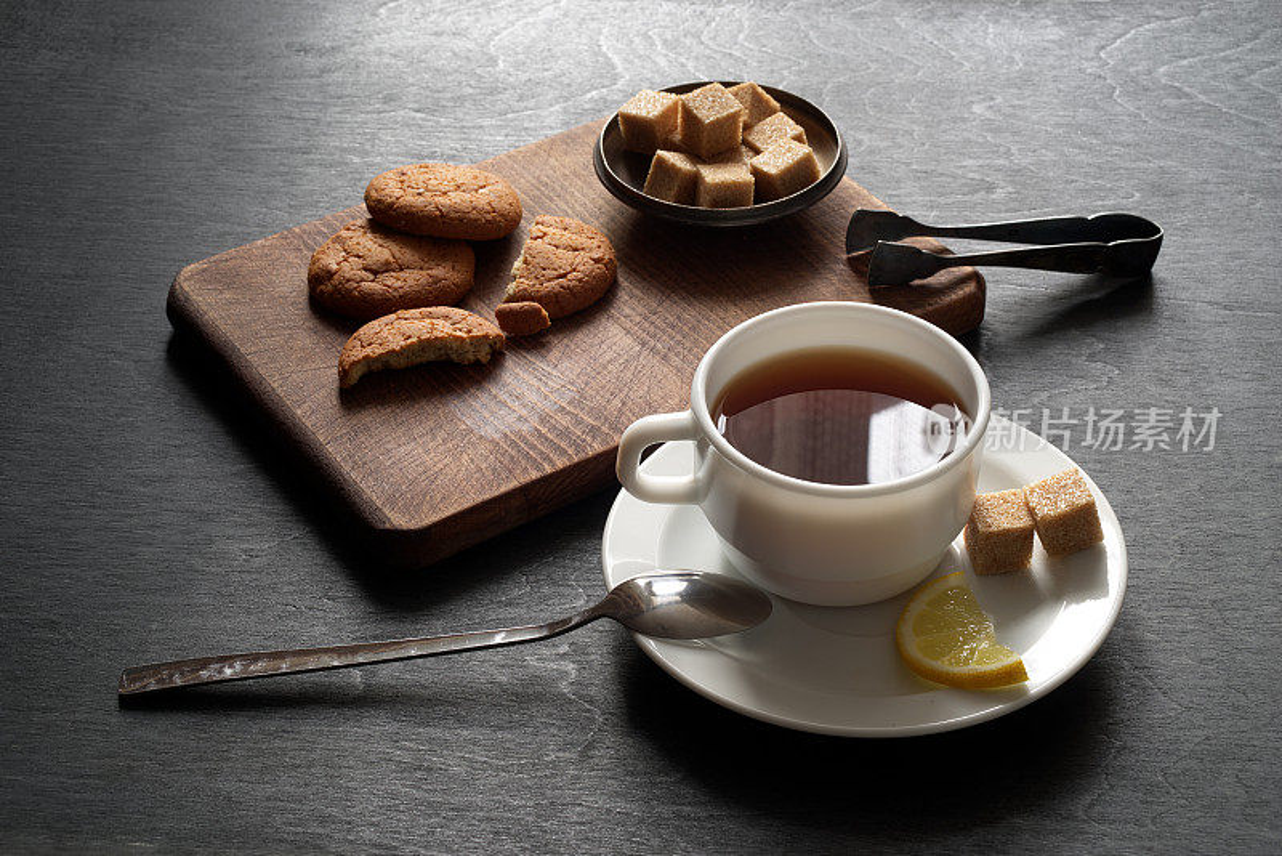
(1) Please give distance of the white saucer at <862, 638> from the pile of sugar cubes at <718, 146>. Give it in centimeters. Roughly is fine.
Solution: 26
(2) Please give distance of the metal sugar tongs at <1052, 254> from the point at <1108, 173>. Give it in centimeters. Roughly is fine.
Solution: 9
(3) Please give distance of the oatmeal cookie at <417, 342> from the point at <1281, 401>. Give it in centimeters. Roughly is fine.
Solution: 29
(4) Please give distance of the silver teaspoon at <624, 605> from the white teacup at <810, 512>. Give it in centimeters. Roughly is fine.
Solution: 6
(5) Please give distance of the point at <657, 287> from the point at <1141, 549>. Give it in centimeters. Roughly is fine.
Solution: 20
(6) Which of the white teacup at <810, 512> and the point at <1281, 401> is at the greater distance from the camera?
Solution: point at <1281, 401>
